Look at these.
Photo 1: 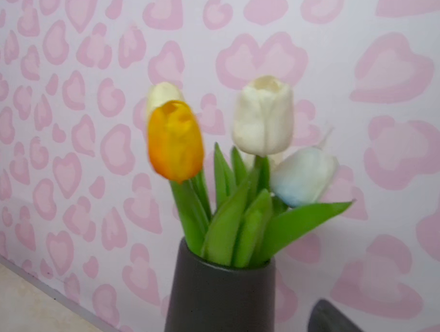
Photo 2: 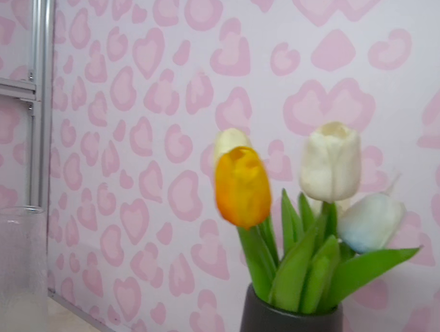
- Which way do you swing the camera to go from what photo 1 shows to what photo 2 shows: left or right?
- Left.
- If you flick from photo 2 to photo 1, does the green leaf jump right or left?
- Left.
